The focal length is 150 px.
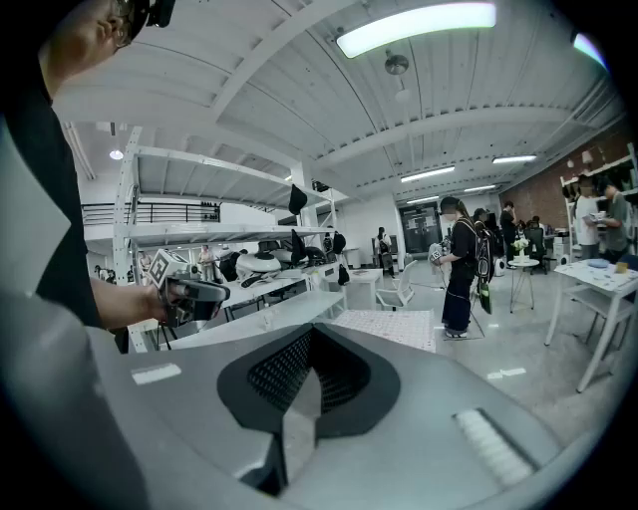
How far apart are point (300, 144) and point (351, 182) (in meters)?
2.101

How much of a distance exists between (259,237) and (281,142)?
4.940ft

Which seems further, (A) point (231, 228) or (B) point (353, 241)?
(B) point (353, 241)

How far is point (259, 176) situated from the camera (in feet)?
3.298

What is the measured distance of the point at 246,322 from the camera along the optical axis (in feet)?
4.084

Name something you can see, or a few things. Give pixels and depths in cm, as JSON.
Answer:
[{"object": "tablecloth", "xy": [388, 327], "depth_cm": 87.5}]

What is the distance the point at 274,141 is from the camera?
6.000ft

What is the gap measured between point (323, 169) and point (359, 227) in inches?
107.65

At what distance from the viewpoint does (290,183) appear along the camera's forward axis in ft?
4.222

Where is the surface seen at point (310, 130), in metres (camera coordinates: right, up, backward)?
(-0.081, 1.727, -1.866)

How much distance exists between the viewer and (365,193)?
4.534 m

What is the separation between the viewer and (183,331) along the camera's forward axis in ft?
6.495

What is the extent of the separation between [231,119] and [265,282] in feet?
6.307

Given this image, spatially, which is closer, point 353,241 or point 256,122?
point 256,122

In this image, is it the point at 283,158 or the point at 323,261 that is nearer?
the point at 323,261

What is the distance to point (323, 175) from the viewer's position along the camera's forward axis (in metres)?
2.966

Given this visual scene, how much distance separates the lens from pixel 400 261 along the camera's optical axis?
15.180 ft

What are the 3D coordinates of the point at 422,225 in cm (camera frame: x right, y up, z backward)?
(407.1, 93.0, -508.6)
